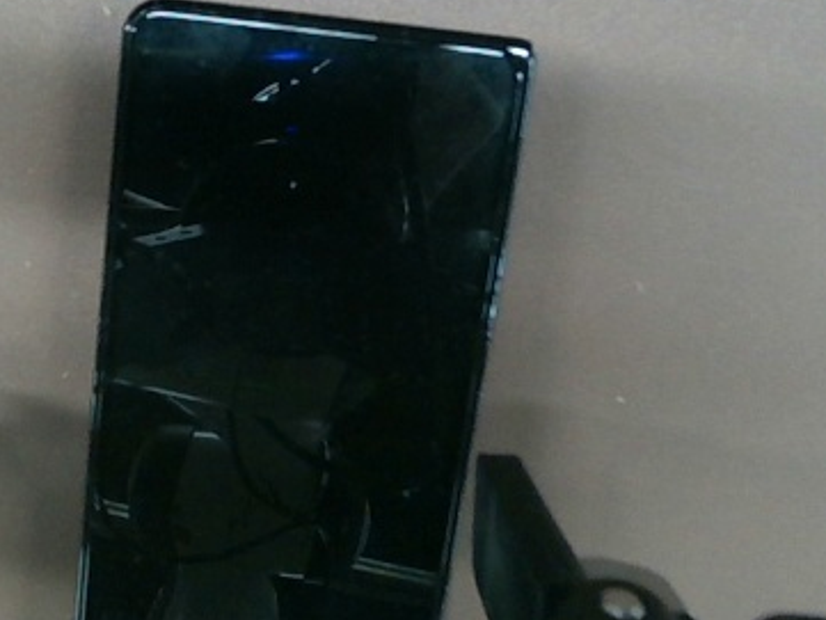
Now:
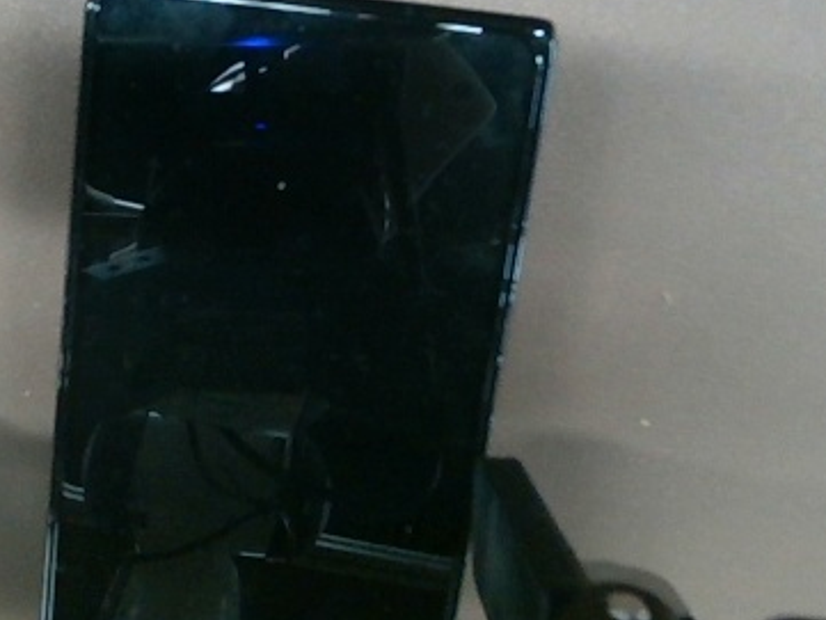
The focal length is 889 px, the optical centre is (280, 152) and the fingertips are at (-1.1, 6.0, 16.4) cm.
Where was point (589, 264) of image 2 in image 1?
[568, 256]
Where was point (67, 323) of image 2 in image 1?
[104, 310]
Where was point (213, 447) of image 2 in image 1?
[253, 443]
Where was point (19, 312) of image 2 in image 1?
[59, 301]
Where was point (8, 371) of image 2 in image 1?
[47, 354]
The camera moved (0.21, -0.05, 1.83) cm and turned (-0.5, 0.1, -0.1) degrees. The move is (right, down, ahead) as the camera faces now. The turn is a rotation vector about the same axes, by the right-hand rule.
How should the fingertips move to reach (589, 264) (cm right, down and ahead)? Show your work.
In image 1: (568, 256)
Lens distortion: small
Corrected for the turn = (568, 256) rotated by (0.5, -0.1, 0.1) degrees = (566, 249)
Disparity in x = 566 - 589 = -23 px
Pixels from centre = 566 - 280 = 286 px
Depth = (focal length * move right - pixels from centre * move ahead) / disparity = (889 * 0.21 - 286 * 1.83) / (-23) = (186.69 - 523.38) / (-23) = -336.69 / (-23) = 14.6 cm
Right of the camera = (x - centre x) * depth / focal length = (589 - 280) * 14.6 / 889 = 5.1 cm
Down from the camera = (y - centre y) * depth / focal length = (264 - 152) * 14.6 / 889 = 1.8 cm
From the fingertips = (right, down, depth) - fingertips = (5.1, 1.8, 14.6) - (-1.1, 6.0, 16.4) = (6.2, -4.2, -1.8) cm
Would the fingertips close on that exact spot? no
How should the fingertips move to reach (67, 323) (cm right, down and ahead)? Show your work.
In image 1: (104, 310)
Lens distortion: small
Corrected for the turn = (104, 310) rotated by (0.5, -0.1, 0.1) degrees = (102, 302)
Disparity in x = 102 - 67 = 35 px
Pixels from centre = 102 - 280 = -178 px
Depth = (focal length * move right - pixels from centre * move ahead) / disparity = (889 * 0.21 - (-178) * 1.83) / 35 = (186.69 - (-325.74)) / 35 = 512.43 / 35 = 14.6 cm
Right of the camera = (x - centre x) * depth / focal length = (67 - 280) * 14.6 / 889 = -3.5 cm
Down from the camera = (y - centre y) * depth / focal length = (323 - 152) * 14.6 / 889 = 2.8 cm
From the fingertips = (right, down, depth) - fingertips = (-3.5, 2.8, 14.6) - (-1.1, 6.0, 16.4) = (-2.4, -3.2, -1.8) cm
Would the fingertips close on that exact spot? no
